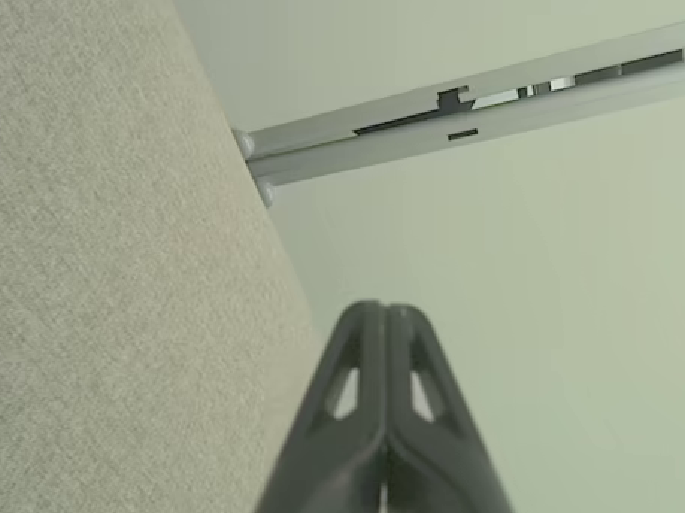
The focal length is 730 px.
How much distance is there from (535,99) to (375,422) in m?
0.783

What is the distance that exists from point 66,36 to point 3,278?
0.112 m

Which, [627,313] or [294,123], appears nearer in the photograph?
[294,123]

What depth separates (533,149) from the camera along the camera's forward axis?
0.848 meters

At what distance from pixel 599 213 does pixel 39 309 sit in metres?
0.759

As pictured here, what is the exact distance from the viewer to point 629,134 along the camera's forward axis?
0.822 metres

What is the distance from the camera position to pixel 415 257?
942 millimetres

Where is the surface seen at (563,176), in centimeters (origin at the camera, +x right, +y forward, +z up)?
(26.1, 86.0, 9.4)

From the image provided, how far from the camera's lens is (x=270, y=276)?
0.458m

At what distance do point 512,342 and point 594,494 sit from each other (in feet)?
1.093

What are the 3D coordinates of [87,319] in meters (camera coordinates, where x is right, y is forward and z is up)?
(-0.093, 0.268, -0.023)

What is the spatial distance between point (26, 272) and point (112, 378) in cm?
5.5

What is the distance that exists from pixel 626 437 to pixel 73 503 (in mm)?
977

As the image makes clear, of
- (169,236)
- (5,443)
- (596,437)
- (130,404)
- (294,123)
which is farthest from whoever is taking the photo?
(596,437)

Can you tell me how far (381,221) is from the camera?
92.0 centimetres

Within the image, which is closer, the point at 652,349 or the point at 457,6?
the point at 457,6

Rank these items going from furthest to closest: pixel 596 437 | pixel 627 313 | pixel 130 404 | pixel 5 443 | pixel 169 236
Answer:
pixel 596 437 > pixel 627 313 > pixel 169 236 > pixel 130 404 > pixel 5 443

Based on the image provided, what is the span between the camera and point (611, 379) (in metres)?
1.004

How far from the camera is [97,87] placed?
1.005ft

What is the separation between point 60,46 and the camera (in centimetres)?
28.7

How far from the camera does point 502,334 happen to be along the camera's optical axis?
3.242 ft

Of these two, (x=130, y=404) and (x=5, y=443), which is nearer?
(x=5, y=443)

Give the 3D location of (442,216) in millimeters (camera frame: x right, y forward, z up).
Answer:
(125, 908, 49)
